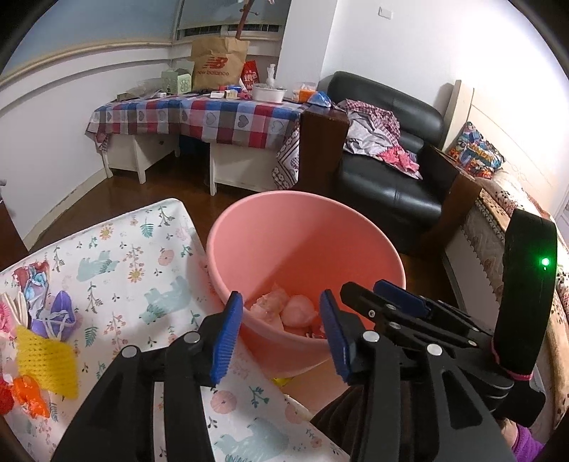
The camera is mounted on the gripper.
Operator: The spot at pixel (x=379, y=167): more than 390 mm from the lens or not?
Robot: yes
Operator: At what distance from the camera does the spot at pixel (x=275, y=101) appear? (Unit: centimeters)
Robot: 90.9 cm
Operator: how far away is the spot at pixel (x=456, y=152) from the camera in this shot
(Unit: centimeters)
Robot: 97.0 cm
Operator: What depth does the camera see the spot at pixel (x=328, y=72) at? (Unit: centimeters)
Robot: 110.1 cm
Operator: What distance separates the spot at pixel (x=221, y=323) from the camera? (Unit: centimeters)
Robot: 8.9 cm
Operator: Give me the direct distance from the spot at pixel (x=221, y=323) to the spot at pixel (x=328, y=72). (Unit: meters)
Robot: 1.564 m
